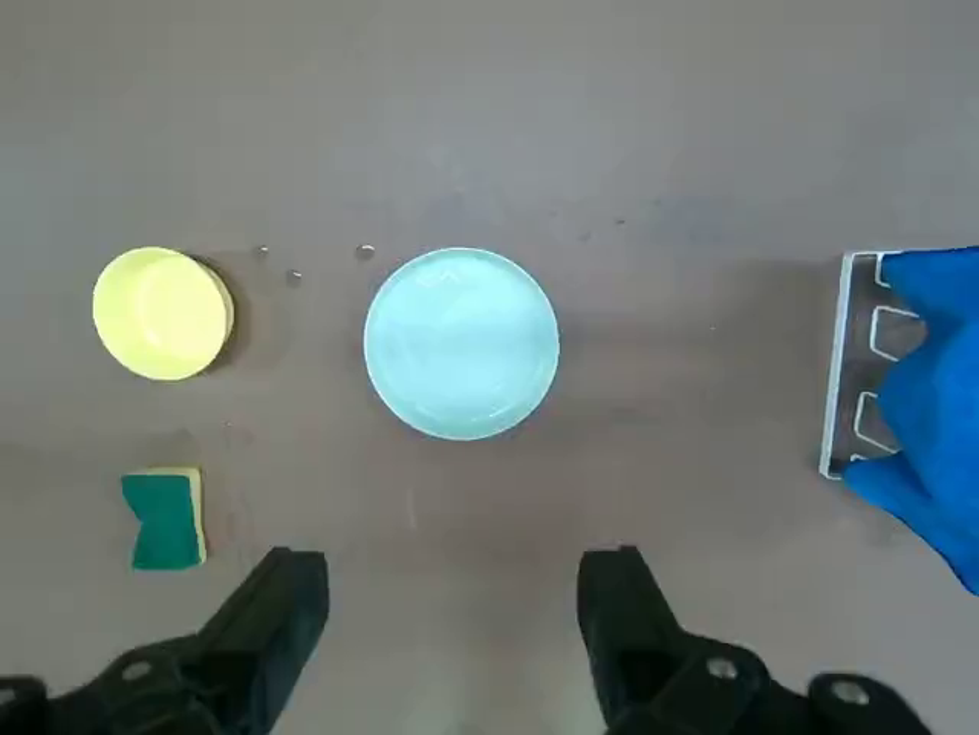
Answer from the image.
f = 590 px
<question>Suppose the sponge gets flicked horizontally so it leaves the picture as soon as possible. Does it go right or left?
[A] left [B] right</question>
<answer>[A] left</answer>
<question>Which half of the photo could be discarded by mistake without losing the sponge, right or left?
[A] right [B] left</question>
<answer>[A] right</answer>
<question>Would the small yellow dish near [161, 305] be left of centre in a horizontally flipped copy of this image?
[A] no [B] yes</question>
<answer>[A] no</answer>
